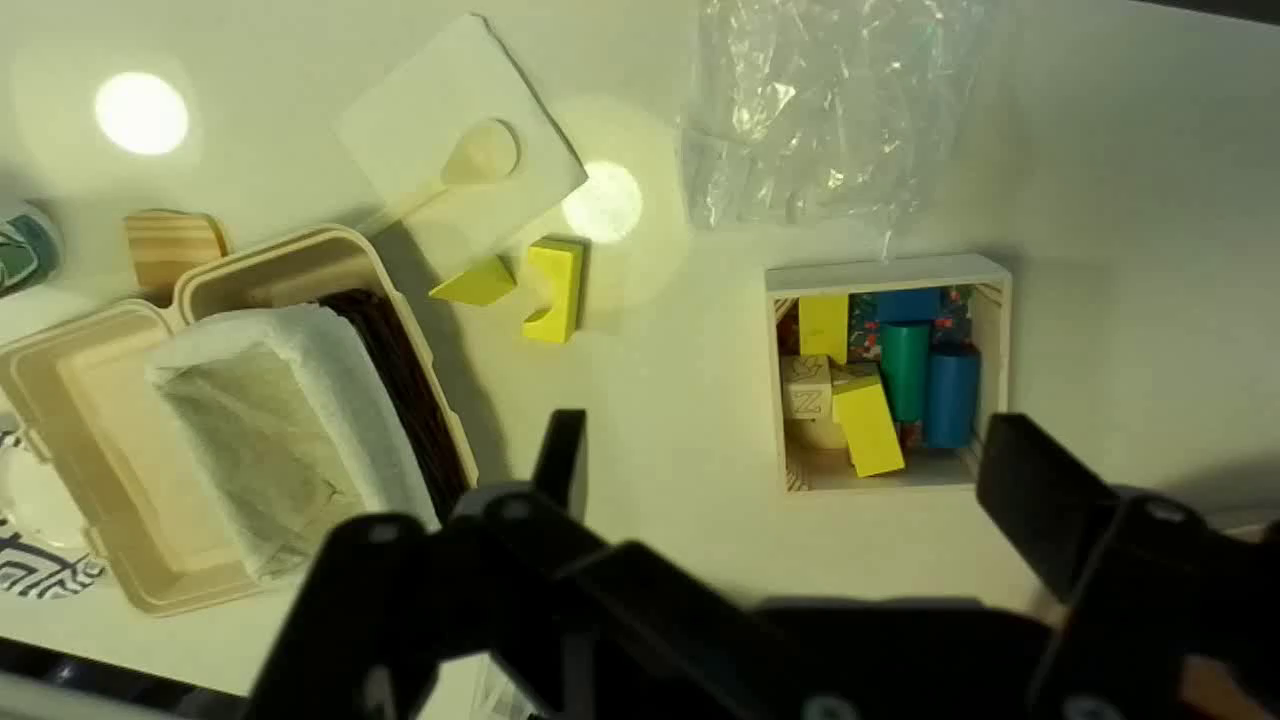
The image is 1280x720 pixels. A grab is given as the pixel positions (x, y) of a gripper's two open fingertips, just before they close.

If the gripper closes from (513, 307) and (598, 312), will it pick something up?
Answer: Yes

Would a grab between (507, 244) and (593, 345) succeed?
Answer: Yes

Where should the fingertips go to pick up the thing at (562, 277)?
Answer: [[538, 285], [595, 291]]

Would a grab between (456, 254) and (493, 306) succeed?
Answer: Yes

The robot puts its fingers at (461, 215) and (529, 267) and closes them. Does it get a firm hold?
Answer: No

